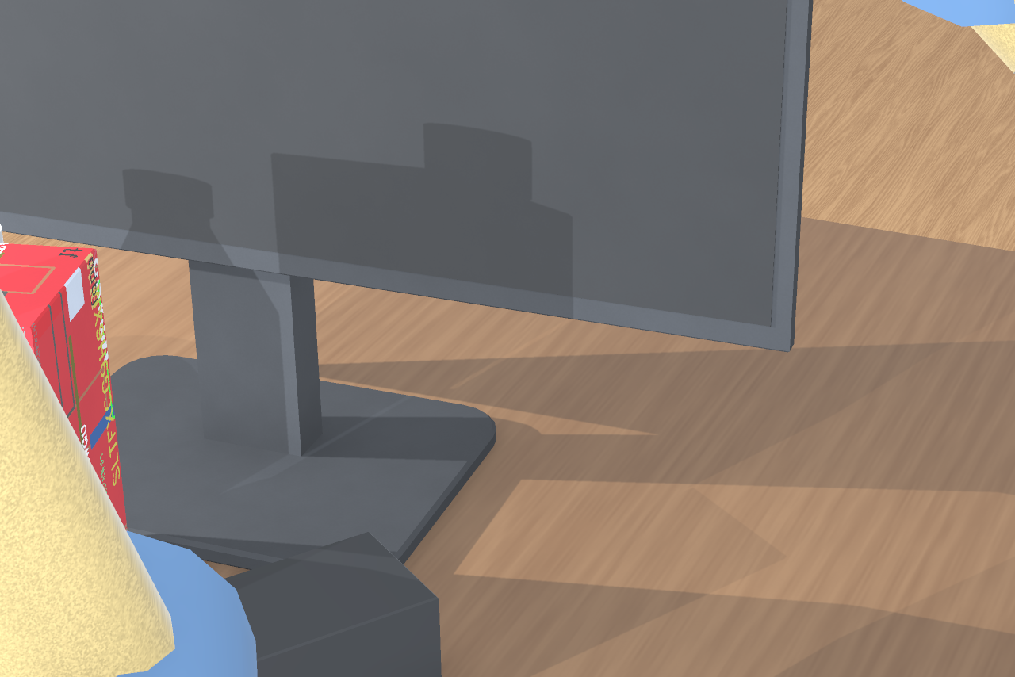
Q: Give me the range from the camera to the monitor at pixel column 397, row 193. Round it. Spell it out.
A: ninety-five centimetres
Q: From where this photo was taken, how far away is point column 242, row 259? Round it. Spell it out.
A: one hundred centimetres
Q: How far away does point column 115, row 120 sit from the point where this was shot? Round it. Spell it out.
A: ninety-nine centimetres
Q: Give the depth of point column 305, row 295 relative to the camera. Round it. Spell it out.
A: one hundred three centimetres
